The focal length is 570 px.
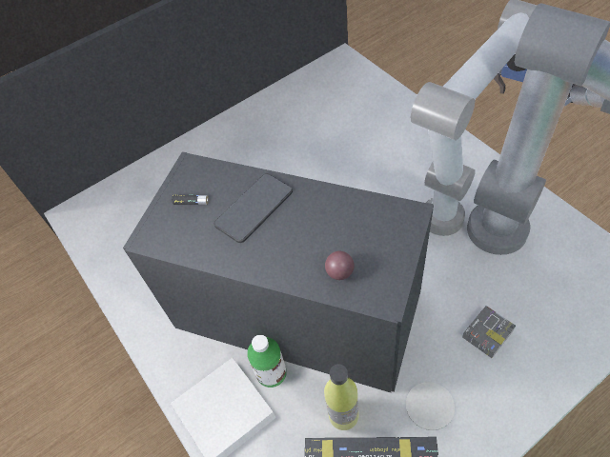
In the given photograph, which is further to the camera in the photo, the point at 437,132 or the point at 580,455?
the point at 580,455

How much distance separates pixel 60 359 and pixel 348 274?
1478 millimetres

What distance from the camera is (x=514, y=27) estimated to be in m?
1.135

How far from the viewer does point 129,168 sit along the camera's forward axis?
157.1 centimetres

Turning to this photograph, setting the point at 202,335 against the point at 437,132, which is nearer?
the point at 437,132

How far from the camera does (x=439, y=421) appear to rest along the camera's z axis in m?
1.098

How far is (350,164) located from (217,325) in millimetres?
586

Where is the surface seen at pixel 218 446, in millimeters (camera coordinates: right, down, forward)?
(-164, 414, 1077)

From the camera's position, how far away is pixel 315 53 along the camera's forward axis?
1.751 m

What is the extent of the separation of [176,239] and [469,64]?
2.044ft

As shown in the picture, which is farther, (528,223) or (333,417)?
(528,223)

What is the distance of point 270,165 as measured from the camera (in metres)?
1.530

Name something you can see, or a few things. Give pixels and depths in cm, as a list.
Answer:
- box (222,410): 111.6 cm
- battery (190,199): 104.3 cm
- ball (339,265): 89.9 cm
- phone (253,208): 102.8 cm

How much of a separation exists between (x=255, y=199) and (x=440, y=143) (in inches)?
13.95

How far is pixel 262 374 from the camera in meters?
1.114

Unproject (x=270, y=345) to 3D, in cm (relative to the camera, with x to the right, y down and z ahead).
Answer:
(-6.7, 22.4, 108.4)

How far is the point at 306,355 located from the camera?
1.133 metres

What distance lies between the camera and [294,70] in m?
1.742
